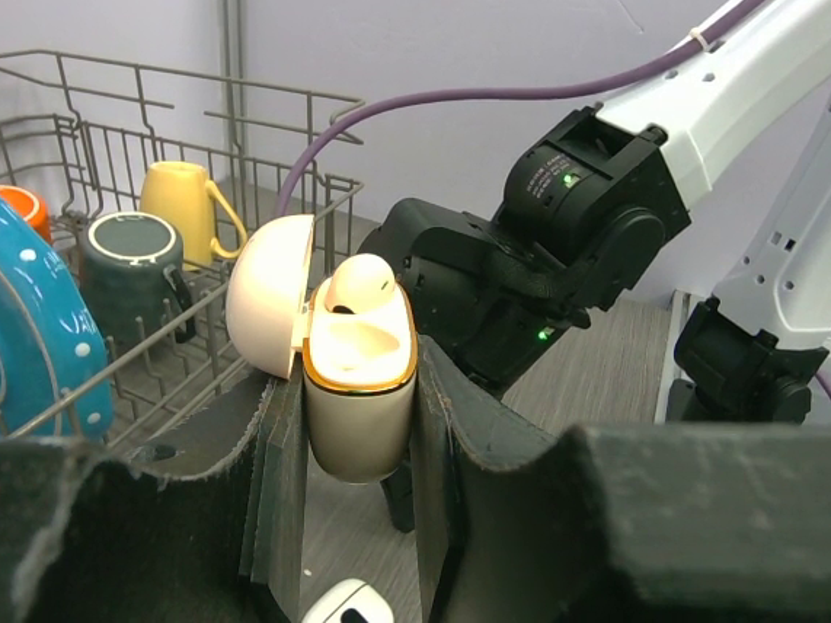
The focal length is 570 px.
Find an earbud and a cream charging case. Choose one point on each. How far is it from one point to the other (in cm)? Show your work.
Earbud: pixel (363, 284), depth ≈ 11.6 cm
Cream charging case: pixel (360, 357), depth ≈ 10.8 cm
Difference in the image plane ≈ 1.4 cm
Depth difference = 11.6 - 10.8 = 0.8 cm
Distance = sqrt(difference in the image plane^2 + depth difference^2) = sqrt(1.4^2 + 0.8^2) = 1.6 cm
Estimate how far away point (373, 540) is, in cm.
40.1
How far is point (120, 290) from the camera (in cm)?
47.2
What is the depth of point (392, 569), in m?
0.38
